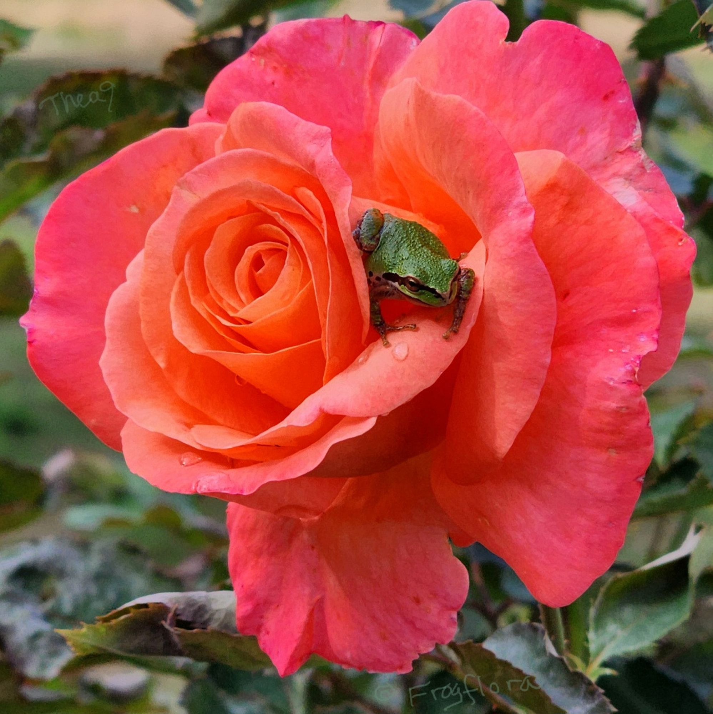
Out of the green leaf located at (172, 630) and the green tree frog, which one is the farther away? -> green leaf
Grasp planning: width of the green tree frog? (in cm) Leave out the unit. -> 1.6
